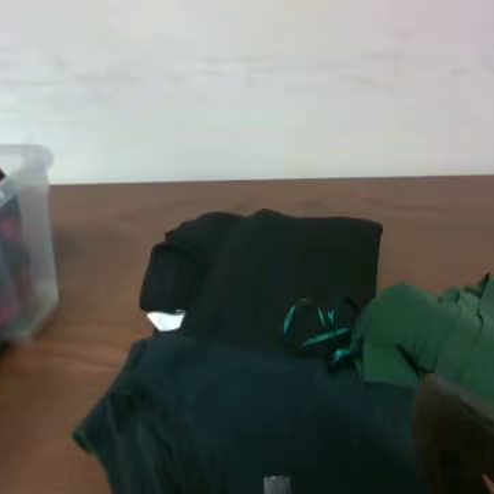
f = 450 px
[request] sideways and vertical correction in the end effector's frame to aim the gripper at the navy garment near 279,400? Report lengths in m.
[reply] You'd move 0.048 metres right and 0.110 metres down.
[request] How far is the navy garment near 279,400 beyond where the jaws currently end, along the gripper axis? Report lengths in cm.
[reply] Estimated 11.8 centimetres.
